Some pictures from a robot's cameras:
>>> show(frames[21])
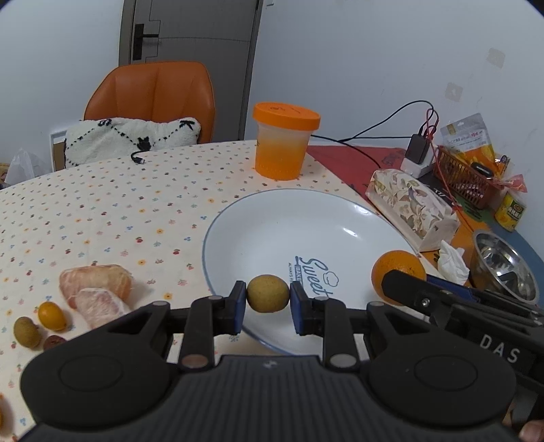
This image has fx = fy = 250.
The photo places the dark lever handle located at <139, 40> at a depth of 1014mm.
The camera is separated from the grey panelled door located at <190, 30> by 1121mm.
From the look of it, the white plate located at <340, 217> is 282mm from the camera.
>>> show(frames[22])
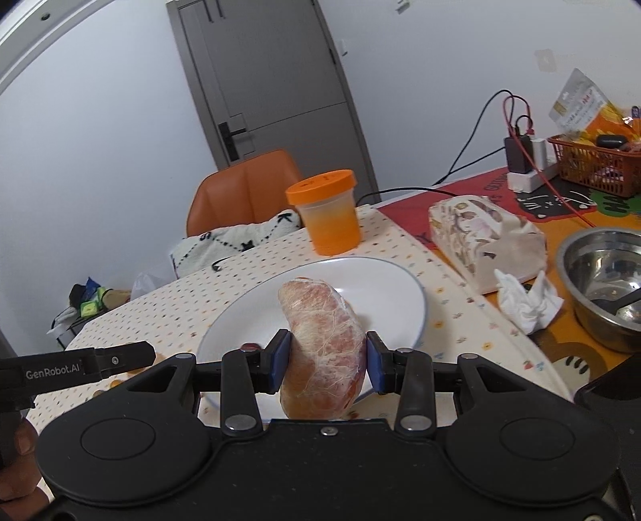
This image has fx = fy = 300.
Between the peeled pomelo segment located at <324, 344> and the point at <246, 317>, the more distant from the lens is the point at <246, 317>.
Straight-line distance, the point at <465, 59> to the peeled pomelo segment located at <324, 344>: 926mm.
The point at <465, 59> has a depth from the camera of 662mm.
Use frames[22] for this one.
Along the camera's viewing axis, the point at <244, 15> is 1244mm out.
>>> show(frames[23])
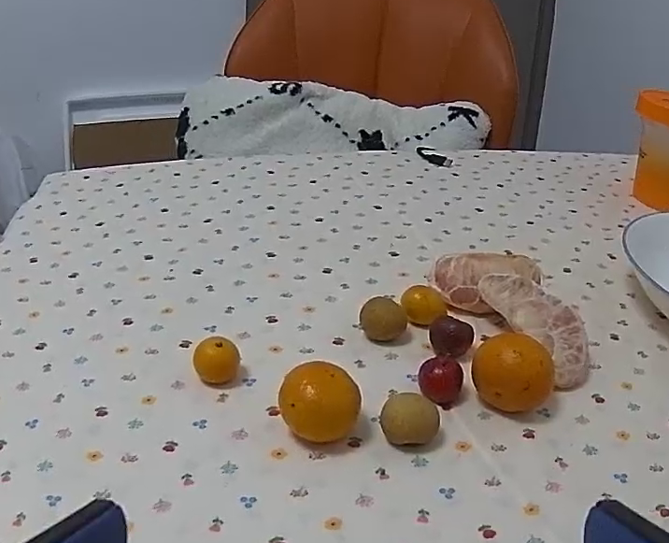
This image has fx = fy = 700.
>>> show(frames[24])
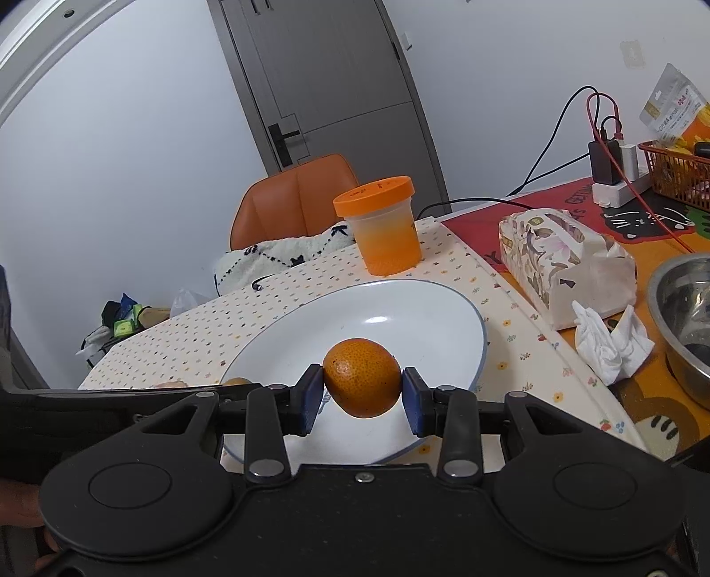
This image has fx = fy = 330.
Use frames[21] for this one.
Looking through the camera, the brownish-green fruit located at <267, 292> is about 138mm away.
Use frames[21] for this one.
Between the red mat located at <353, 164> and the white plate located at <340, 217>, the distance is 258mm.
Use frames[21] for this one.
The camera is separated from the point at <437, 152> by 541mm.
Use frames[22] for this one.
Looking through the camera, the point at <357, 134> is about 1686mm away.
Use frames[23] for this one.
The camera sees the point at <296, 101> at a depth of 1021mm.
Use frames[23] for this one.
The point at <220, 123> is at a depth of 1017mm.
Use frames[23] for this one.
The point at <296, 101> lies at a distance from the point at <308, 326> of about 672mm.
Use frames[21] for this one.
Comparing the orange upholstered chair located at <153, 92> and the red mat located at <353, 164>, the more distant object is the orange upholstered chair.
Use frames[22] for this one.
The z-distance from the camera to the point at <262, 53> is 1371mm.
